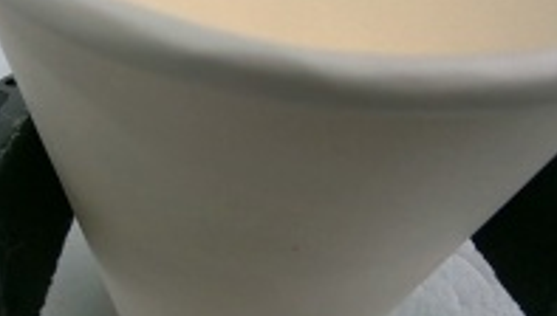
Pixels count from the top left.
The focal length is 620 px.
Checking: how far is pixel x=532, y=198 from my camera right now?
The camera is 85 mm from pixel x=532, y=198.
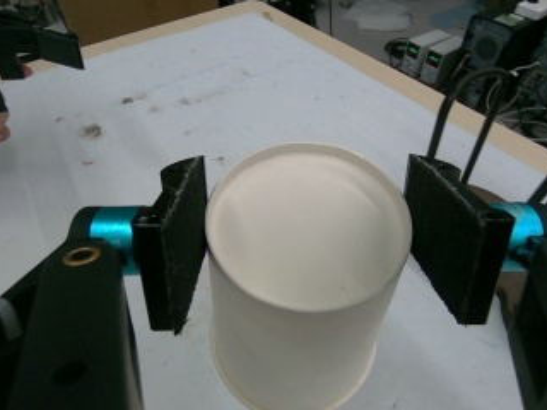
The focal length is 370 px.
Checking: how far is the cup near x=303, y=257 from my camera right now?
The camera is 91 mm from the cup near x=303, y=257.
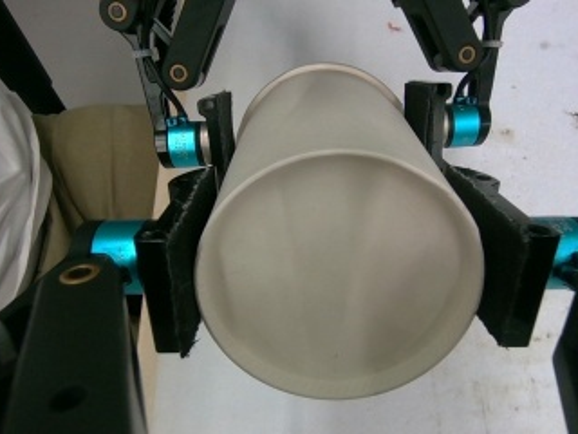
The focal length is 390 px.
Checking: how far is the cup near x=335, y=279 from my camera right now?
The camera is 76 mm from the cup near x=335, y=279.
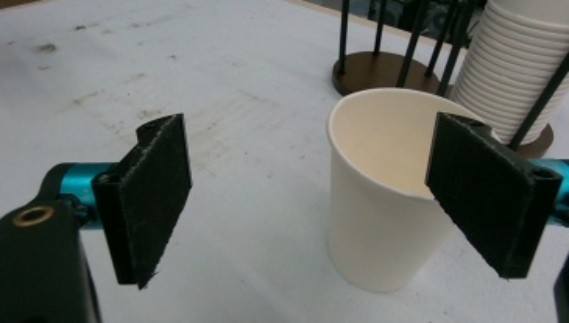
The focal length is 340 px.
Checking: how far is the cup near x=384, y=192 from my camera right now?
The camera is 128 mm from the cup near x=384, y=192.
